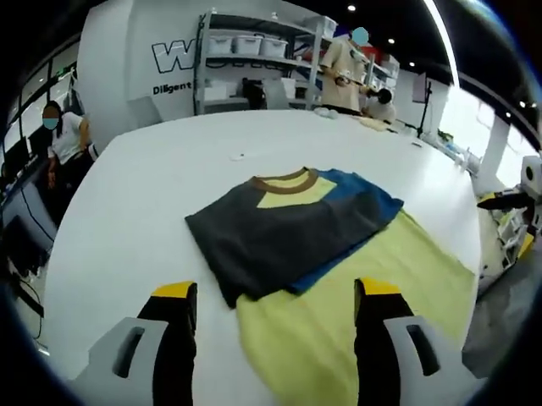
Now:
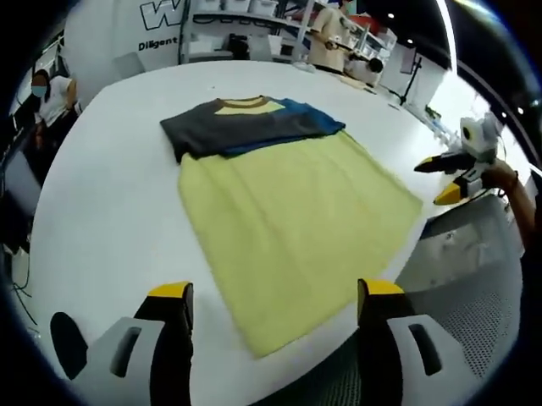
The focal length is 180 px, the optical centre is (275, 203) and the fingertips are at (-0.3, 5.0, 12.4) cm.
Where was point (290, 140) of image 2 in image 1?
[359, 246]
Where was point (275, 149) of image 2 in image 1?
[346, 266]
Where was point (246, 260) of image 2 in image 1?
out of view
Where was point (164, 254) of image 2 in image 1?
out of view
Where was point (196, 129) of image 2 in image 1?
[241, 245]
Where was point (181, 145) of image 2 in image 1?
[231, 283]
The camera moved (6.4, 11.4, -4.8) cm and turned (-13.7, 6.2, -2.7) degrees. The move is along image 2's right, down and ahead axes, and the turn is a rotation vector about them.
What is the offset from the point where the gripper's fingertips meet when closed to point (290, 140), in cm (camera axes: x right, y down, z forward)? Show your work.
Same point in image 1: (359, 246)
Lens distortion: too large to triangulate
Depth ≈ 29.0 cm
Right of the camera ≈ 2.6 cm
Down from the camera ≈ -10.5 cm
From the fingertips = (right, down, depth) - fingertips = (2.6, -10.5, 29.0) - (-0.3, 5.0, 12.4) = (2.9, -15.5, 16.6) cm
Between the fingers? no
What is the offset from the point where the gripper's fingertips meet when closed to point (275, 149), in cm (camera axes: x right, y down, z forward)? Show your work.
Same point in image 1: (346, 266)
Lens distortion: too large to triangulate
Depth ≈ 26.9 cm
Right of the camera ≈ 0.0 cm
Down from the camera ≈ -8.3 cm
From the fingertips = (right, down, depth) - fingertips = (0.0, -8.3, 26.9) - (-0.3, 5.0, 12.4) = (0.3, -13.3, 14.5) cm
Between the fingers? no
